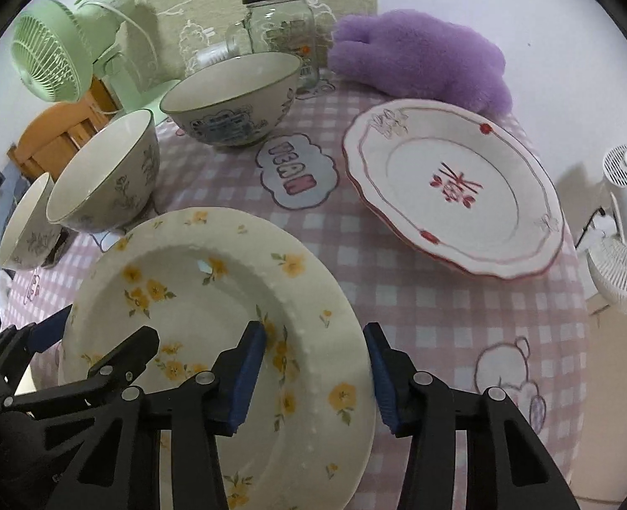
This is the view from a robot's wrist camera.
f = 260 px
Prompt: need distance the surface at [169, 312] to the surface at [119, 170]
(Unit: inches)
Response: 4.0 in

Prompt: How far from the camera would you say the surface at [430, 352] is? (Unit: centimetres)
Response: 12.5 cm

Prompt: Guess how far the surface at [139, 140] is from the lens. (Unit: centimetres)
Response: 13.6 cm

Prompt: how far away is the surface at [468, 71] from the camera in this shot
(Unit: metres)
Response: 0.186 m

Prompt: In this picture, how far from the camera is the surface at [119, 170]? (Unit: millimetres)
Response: 128 mm

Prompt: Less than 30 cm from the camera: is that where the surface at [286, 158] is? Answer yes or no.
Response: yes

